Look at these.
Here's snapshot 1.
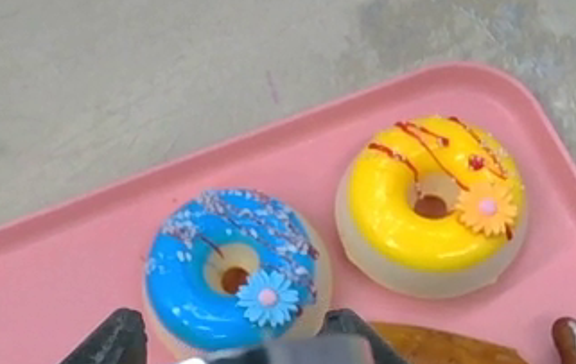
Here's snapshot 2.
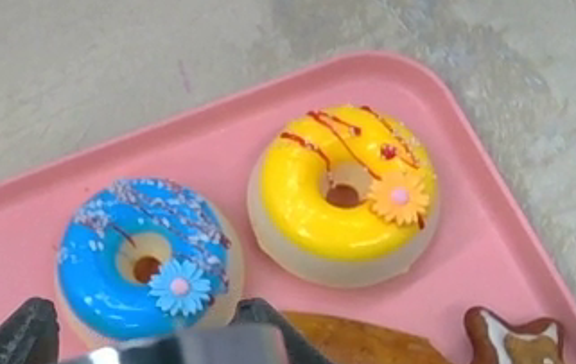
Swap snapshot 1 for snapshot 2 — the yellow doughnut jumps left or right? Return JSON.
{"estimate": "left"}
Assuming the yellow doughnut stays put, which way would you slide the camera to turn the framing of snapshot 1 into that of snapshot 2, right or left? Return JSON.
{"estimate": "right"}
